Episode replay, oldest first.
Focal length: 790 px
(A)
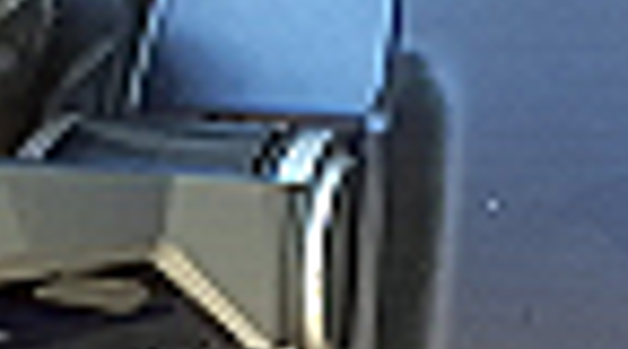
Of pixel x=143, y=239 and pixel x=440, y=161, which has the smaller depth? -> Pixel x=143, y=239
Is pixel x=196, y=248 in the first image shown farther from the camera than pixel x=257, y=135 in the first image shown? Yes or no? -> No
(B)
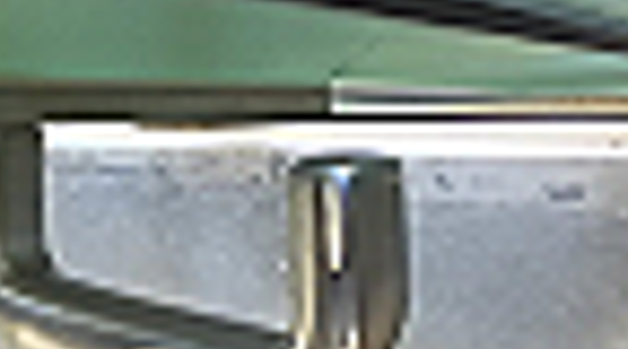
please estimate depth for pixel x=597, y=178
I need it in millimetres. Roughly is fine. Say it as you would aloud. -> One thousand one hundred thirty-three millimetres
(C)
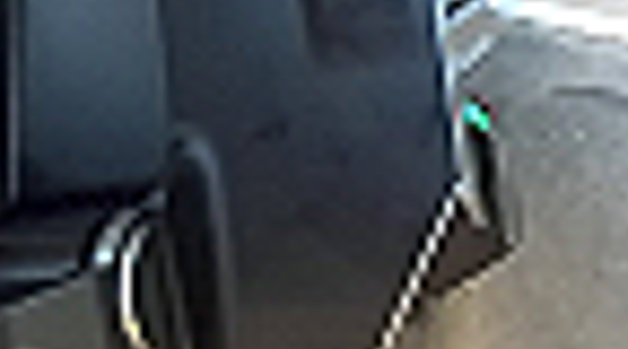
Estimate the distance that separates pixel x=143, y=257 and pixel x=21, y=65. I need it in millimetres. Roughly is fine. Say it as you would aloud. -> Two hundred sixty-one millimetres
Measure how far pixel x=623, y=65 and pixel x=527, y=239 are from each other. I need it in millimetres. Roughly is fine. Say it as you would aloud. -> One hundred ninety-eight millimetres
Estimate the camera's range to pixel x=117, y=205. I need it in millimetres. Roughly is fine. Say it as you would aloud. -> Six hundred thirty-four millimetres
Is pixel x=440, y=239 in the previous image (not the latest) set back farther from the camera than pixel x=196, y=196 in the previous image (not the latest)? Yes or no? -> No
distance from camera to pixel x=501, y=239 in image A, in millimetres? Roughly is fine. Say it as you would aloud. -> Four hundred eighteen millimetres
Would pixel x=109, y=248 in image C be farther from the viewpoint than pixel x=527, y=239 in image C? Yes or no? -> No
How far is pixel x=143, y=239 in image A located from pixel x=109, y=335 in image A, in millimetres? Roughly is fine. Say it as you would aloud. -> Thirty-seven millimetres
